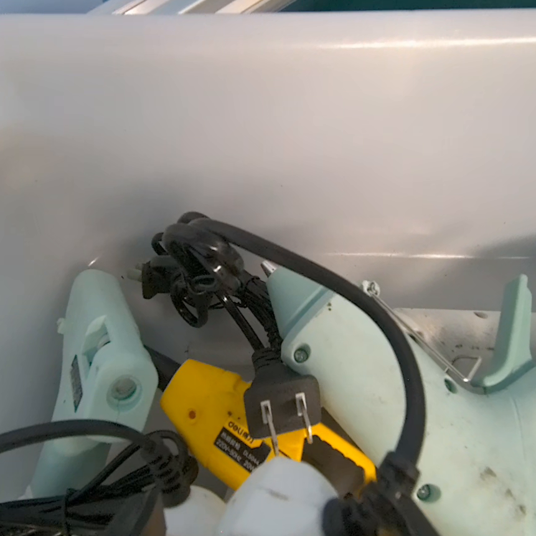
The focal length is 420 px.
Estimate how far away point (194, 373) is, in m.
0.166
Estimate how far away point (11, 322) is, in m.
0.178
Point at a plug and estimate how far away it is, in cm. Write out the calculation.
Pixel: (281, 397)
Edges: (245, 406), (319, 396)
Size in the image = √((319 − 245)² + (406 − 396)²) = 75 px
Actual size ≈ 2.6 cm
Depth = focal length × actual size ÷ size in the image = 420 × 2.6 ÷ 75 = 14.6 cm
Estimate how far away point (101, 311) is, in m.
0.182
